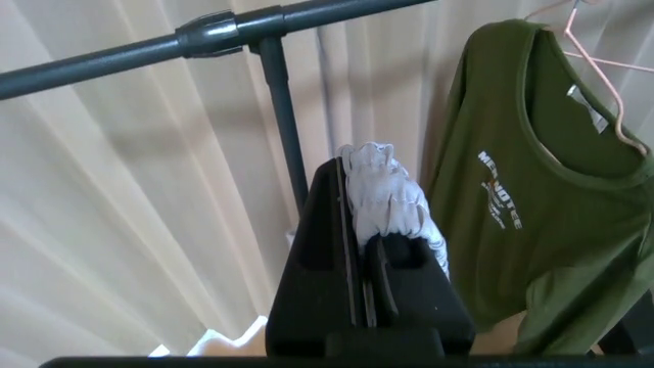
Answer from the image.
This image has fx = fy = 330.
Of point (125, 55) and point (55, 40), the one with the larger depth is point (55, 40).
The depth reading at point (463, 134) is 59.3 centimetres.
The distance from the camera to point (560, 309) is 43.9 centimetres.
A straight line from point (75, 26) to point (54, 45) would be 3.6 centimetres long.
